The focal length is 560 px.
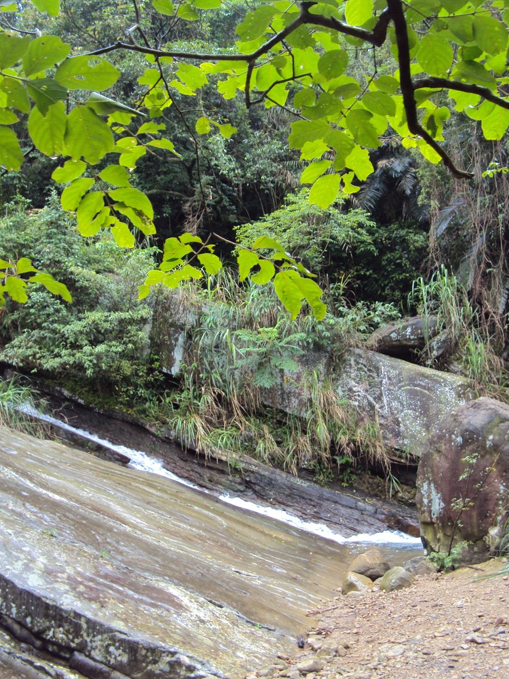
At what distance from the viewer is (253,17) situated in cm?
107

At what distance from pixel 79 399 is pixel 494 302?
6.76 metres

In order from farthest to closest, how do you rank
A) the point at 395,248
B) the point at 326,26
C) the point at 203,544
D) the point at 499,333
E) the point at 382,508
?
the point at 395,248 → the point at 499,333 → the point at 382,508 → the point at 203,544 → the point at 326,26

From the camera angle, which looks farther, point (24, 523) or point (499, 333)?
point (499, 333)

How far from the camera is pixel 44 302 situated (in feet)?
26.4

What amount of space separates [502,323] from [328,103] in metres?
9.02

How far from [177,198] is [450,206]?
18.4 ft

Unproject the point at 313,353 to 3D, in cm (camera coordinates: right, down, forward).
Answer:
(92, 21, 871)

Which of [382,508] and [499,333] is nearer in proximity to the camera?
[382,508]

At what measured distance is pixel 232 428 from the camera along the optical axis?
315 inches

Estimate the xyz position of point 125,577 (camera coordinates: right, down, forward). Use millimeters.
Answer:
(-677, 1248, 2959)

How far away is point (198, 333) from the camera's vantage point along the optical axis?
8.92 meters

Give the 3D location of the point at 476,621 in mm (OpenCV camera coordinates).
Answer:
(1128, 1430, 2853)

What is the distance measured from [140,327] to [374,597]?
574 centimetres

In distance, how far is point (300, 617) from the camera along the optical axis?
3.60 metres

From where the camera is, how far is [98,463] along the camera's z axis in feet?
20.2

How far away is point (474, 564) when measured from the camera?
423 centimetres

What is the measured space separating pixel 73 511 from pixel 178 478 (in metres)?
3.81

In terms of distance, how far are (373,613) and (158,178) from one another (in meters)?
9.93

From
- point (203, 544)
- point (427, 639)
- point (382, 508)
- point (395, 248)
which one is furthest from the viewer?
point (395, 248)

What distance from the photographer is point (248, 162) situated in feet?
38.5

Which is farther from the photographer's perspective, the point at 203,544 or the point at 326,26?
the point at 203,544

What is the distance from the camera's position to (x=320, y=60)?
1116 mm
